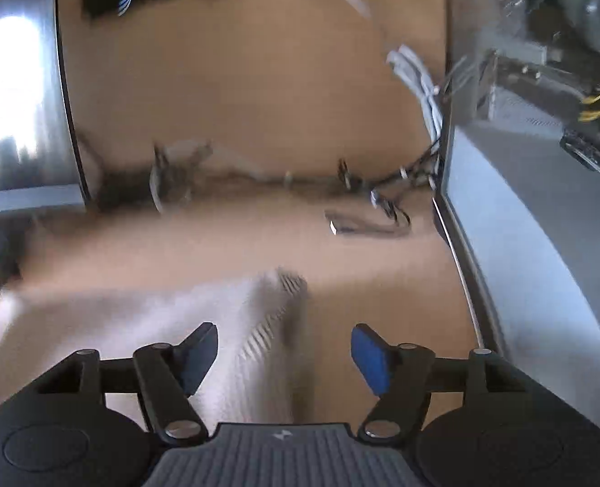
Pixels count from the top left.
the surface at (278,116) camera depth (inches) = 16.9
distance the surface at (278,116) to the surface at (404,78) (inches) = 6.7
the surface at (397,316) distance from viewpoint (inches) = 11.1
distance the surface at (397,316) to the surface at (485,81) (inches) = 10.3
